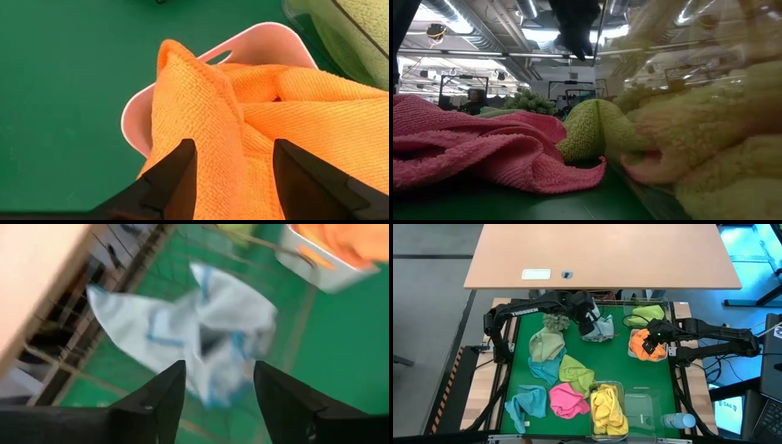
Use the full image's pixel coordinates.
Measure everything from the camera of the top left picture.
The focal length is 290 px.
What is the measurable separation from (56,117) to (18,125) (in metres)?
0.039

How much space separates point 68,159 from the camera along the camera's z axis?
0.284 metres

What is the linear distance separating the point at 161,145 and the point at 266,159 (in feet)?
0.207

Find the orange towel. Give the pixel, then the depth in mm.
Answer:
[298,126], 169 mm

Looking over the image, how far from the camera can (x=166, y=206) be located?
6.3 cm

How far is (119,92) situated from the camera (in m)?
0.287

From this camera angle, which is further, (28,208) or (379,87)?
(28,208)

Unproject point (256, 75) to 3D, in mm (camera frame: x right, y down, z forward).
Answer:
(42, -23, 193)

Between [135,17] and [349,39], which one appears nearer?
[349,39]

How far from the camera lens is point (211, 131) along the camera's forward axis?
135mm

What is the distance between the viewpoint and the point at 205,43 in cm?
28.6

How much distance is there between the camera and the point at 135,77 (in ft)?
0.943

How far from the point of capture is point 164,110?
13.8 cm

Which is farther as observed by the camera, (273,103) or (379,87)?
(379,87)

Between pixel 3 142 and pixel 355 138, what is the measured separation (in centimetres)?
30.8

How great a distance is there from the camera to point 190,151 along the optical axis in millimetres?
94

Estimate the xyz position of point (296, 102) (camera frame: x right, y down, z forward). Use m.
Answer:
(0.062, -0.004, 0.173)

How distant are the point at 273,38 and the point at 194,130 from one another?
11.1 centimetres
